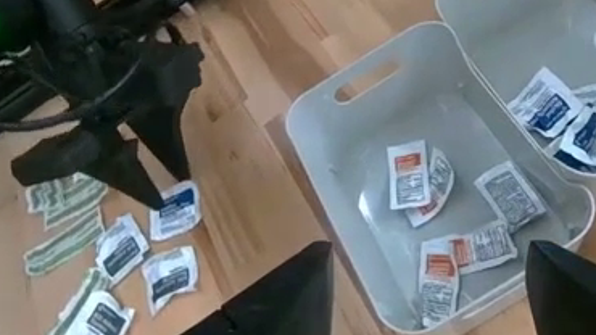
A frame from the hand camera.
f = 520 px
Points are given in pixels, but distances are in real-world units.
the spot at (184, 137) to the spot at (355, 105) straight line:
19.9 cm
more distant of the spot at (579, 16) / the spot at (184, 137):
the spot at (184, 137)
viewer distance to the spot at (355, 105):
41.0 cm
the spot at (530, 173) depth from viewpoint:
35.3 cm
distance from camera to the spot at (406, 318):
34.0 cm
